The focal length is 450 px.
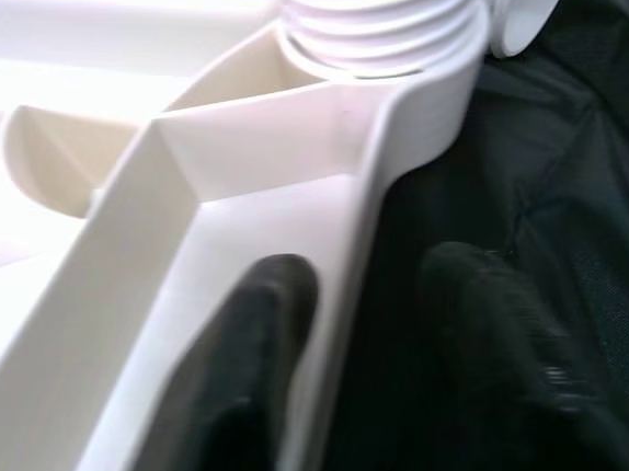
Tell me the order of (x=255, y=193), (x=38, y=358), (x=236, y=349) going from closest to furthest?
(x=236, y=349), (x=38, y=358), (x=255, y=193)

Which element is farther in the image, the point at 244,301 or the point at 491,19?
the point at 491,19

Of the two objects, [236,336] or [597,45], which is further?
[597,45]

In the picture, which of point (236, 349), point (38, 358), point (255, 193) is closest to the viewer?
point (236, 349)

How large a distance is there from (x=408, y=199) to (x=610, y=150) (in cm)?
6.2

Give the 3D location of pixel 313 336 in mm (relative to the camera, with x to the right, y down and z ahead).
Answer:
(0, 19, 85)

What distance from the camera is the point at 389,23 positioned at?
0.099 m

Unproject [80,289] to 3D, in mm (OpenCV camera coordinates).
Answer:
(-54, 13, 105)

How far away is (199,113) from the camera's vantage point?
0.121 m

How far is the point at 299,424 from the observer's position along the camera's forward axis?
0.234 ft

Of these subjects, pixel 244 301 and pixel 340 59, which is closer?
pixel 244 301

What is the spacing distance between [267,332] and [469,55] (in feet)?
0.283

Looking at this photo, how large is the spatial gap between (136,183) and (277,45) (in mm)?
55

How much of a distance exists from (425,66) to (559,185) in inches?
2.02

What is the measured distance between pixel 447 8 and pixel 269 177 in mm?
64

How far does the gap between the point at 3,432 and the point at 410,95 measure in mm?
109

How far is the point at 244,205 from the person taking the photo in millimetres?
131

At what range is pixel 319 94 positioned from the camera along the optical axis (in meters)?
0.110

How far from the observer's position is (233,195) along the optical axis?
13.4 centimetres

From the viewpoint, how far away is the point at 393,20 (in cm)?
9.9

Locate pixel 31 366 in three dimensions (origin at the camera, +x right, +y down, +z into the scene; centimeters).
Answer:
(-5.9, 2.7, 9.5)

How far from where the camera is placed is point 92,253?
0.105 m

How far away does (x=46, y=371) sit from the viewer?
9.8 cm
